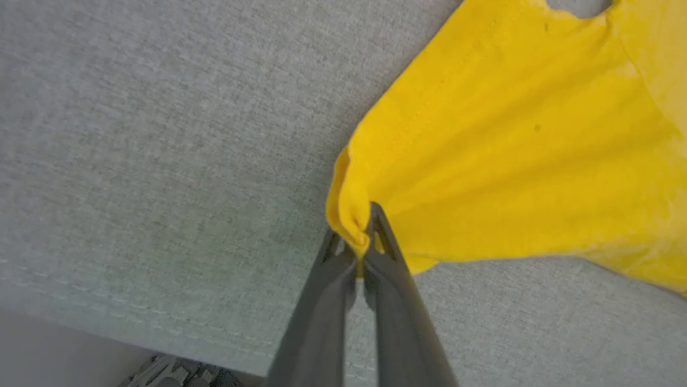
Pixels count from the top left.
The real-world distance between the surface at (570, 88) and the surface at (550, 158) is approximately 3.1 cm.
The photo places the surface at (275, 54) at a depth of 10.5 cm.
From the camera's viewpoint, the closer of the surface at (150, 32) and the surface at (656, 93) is the surface at (150, 32).
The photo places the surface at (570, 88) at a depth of 13.0 cm.
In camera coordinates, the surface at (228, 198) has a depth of 10.4 cm.
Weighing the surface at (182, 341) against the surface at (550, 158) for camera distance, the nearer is the surface at (182, 341).
